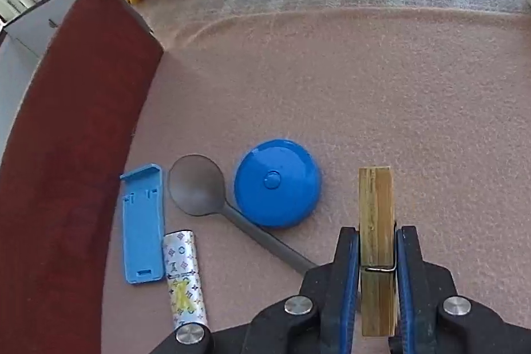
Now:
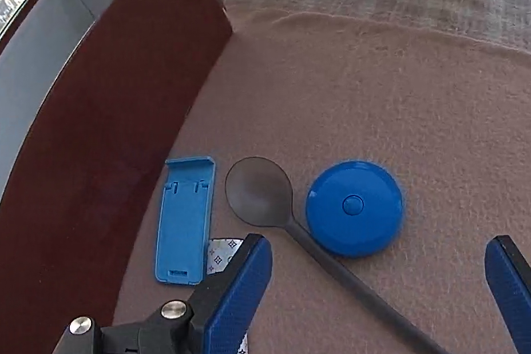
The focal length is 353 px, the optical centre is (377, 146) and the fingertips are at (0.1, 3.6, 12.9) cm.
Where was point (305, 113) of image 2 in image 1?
[228, 108]
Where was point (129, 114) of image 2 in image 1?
[80, 141]
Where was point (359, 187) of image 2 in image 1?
[275, 163]
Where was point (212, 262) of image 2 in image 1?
[167, 256]
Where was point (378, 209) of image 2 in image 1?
[295, 180]
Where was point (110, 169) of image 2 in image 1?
[75, 195]
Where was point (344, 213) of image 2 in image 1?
[266, 188]
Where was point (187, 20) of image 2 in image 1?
[117, 49]
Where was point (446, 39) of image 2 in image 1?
[348, 14]
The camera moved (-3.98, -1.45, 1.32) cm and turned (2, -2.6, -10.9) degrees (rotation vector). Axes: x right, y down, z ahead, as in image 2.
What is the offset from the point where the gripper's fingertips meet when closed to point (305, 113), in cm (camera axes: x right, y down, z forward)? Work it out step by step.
In image 1: (228, 108)
Lens distortion: too large to triangulate
Depth by eye ≈ 21.7 cm
Right of the camera = (x − centre x) × depth ÷ focal length = (305 − 377) × 21.7 ÷ 353 = -4.4 cm
Down from the camera = (y − centre y) × depth ÷ focal length = (113 − 146) × 21.7 ÷ 353 = -2.0 cm
From the fingertips = (right, down, depth) − fingertips = (-4.4, -2.0, 21.7) − (0.1, 3.6, 12.9) = (-4.5, -5.6, 8.8) cm
Is that point where the fingertips would close? no
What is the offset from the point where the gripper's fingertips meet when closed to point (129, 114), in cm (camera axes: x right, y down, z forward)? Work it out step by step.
In image 1: (80, 141)
Lens distortion: too large to triangulate
Depth by eye ≈ 16.8 cm
Right of the camera ≈ -14.4 cm
Down from the camera ≈ -1.9 cm
From the fingertips = (right, down, depth) − fingertips = (-14.4, -1.9, 16.8) − (0.1, 3.6, 12.9) = (-14.5, -5.5, 3.9) cm
Is that point where the fingertips would close? no
